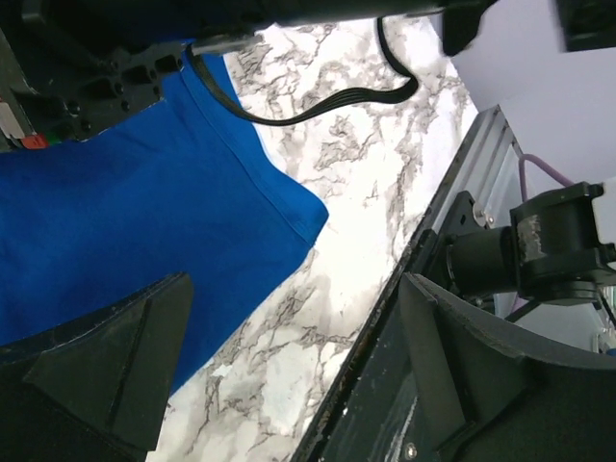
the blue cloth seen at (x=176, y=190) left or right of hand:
left
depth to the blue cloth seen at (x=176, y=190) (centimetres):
21.0
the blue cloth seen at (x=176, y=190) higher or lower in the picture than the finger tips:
higher
